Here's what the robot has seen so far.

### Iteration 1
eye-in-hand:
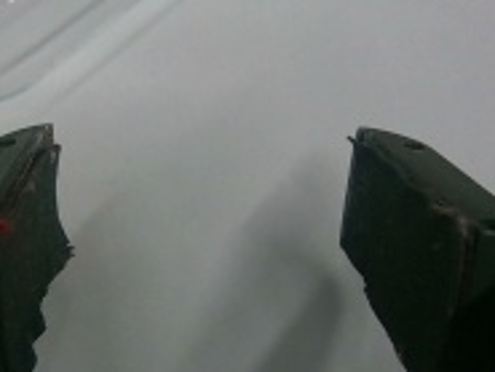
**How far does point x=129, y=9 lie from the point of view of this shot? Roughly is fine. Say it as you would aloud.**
one hundred seventy-one millimetres


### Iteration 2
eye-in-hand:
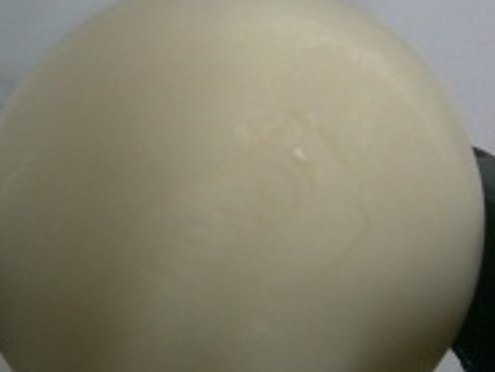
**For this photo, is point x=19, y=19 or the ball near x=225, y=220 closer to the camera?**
the ball near x=225, y=220

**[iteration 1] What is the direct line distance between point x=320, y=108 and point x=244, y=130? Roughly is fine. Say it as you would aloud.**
twenty-three millimetres

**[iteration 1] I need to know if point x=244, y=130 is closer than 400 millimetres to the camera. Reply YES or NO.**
YES

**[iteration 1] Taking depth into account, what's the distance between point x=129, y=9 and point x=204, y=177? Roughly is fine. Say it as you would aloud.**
sixty millimetres

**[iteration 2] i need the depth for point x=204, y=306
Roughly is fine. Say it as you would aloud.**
seventy-two millimetres

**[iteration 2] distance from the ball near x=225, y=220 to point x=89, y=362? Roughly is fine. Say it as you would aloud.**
twenty-six millimetres

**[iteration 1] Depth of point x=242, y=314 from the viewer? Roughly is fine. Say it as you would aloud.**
one hundred thirty-seven millimetres

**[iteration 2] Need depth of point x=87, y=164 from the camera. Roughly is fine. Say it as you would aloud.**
sixty-eight millimetres

